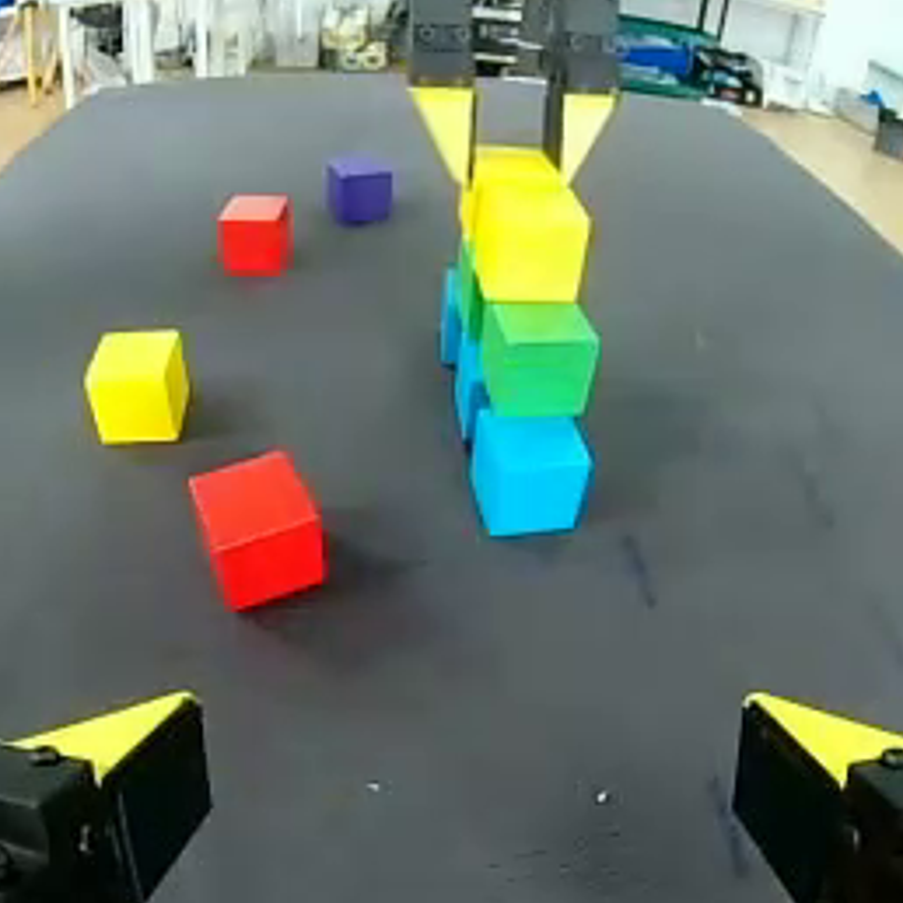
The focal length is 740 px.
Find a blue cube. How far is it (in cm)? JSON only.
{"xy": [526, 470], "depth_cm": 22.3}
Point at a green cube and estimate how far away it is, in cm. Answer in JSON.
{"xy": [540, 348], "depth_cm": 21.9}
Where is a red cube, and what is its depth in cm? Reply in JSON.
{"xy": [253, 505], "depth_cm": 19.6}
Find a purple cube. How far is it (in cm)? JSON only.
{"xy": [355, 176], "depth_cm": 38.4}
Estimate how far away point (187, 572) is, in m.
0.211
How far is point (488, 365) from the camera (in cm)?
23.6
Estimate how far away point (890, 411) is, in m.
0.322
